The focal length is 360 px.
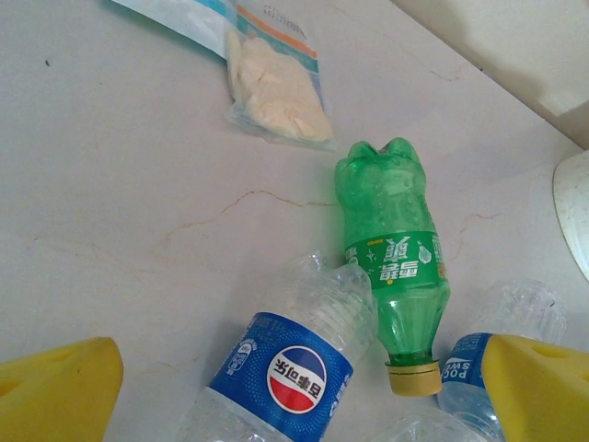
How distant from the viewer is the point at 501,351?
0.282 feet

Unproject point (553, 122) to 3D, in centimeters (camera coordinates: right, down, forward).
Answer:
(44.1, -16.8, 61.0)

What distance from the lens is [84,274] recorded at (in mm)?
170

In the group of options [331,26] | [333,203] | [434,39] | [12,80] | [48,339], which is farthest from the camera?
[434,39]

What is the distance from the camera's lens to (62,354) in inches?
3.20

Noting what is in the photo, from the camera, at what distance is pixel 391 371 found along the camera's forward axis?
0.710 feet

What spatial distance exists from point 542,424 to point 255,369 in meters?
0.107

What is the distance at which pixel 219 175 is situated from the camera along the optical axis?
0.736 ft

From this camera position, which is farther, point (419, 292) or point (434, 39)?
point (434, 39)

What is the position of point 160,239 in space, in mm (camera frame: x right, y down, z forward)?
(-72, 10, 194)

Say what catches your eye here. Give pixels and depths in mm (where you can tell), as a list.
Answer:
- clear Pepsi-labelled bottle (285, 368)
- green bottle (391, 239): 214 mm
- flat packet (276, 92): 252 mm

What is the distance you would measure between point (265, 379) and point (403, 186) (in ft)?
0.469

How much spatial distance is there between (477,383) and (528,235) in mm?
253

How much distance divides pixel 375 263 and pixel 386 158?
0.069m

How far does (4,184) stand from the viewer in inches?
6.45

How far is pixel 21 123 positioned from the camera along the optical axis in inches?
6.88

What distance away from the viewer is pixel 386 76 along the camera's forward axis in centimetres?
35.6

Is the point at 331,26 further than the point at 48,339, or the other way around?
the point at 331,26
